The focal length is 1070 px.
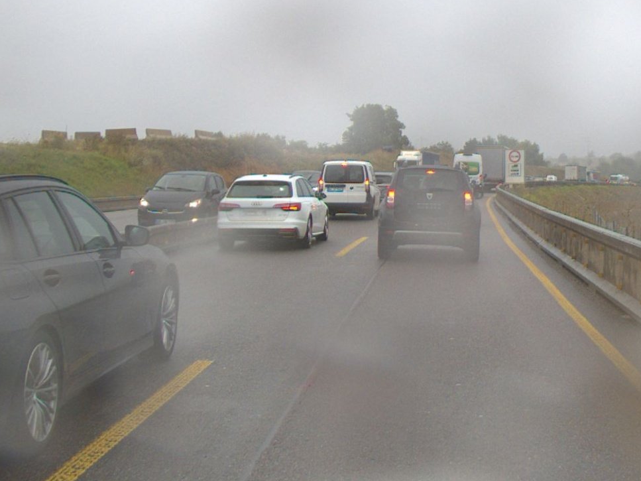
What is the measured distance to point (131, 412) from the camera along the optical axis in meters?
6.91

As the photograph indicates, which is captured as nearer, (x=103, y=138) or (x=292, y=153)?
(x=292, y=153)

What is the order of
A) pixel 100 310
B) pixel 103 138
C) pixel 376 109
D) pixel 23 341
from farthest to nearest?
pixel 103 138 → pixel 376 109 → pixel 100 310 → pixel 23 341

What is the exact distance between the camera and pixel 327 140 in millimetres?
18076

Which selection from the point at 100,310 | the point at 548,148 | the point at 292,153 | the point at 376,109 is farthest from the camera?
the point at 548,148

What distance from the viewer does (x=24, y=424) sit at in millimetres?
5152

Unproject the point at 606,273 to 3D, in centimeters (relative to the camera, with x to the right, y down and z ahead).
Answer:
(378, 42, 1393)

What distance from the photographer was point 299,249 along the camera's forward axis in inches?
809

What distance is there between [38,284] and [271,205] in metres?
14.5

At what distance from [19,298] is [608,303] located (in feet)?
30.9

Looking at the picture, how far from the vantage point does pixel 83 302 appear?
21.3 feet

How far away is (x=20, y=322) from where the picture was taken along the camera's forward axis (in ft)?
18.0

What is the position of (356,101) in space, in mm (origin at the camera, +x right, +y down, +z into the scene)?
(607, -2236, 18003)

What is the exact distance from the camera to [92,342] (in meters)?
6.48

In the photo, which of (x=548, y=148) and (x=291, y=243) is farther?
(x=548, y=148)

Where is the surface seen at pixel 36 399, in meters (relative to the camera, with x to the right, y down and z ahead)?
(-1.45, 0.78, 5.80)

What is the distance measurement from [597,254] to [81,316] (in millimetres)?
9747

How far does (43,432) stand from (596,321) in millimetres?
8511

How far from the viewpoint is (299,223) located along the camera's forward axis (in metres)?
20.4

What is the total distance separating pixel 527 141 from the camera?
207 ft

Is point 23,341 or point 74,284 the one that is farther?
point 74,284

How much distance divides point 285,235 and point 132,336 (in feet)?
42.0

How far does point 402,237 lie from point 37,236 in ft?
39.7
